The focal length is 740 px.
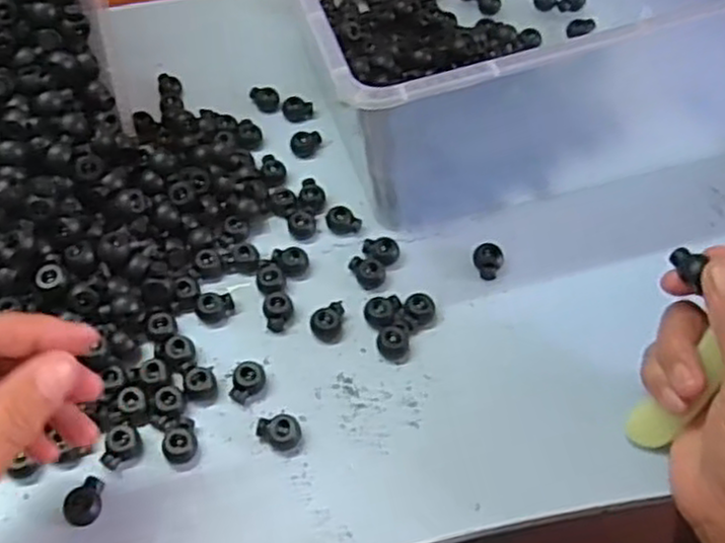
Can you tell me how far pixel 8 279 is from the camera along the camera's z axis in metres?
0.386

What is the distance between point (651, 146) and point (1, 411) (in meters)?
0.423

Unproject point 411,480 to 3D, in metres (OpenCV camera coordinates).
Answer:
(0.023, 0.104, 0.389)

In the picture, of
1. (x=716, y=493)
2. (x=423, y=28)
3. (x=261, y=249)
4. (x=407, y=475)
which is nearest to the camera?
(x=716, y=493)

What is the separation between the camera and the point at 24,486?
1.207 ft

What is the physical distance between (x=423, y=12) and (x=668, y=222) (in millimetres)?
232

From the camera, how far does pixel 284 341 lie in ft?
1.400

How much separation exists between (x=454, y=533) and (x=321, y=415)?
86 millimetres

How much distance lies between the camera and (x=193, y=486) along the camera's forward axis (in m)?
0.379

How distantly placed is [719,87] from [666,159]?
0.178ft

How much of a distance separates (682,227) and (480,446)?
204 mm

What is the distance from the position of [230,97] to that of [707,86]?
32.0 cm

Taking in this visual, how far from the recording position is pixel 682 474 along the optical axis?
375 millimetres

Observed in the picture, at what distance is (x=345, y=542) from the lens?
369 mm

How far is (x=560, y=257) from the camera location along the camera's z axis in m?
0.472

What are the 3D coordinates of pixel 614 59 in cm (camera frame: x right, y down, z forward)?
(16.3, -13.8, 48.9)

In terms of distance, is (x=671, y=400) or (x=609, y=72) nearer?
(x=671, y=400)

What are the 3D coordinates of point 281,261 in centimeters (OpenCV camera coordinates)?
(-4.9, -0.6, 44.8)

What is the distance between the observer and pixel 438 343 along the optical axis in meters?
0.432

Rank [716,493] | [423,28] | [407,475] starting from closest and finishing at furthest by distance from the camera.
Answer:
[716,493] → [407,475] → [423,28]

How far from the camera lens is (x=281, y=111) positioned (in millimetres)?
530

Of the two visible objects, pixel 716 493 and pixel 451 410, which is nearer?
pixel 716 493

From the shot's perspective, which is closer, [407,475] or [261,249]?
[407,475]
